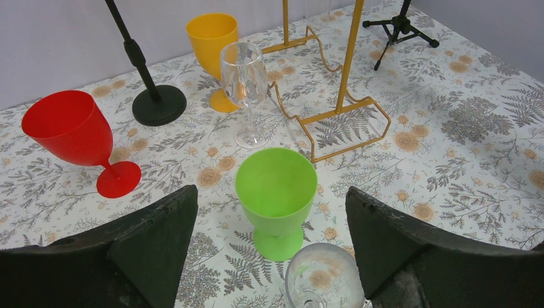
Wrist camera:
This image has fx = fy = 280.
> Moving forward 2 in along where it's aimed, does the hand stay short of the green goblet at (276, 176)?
yes
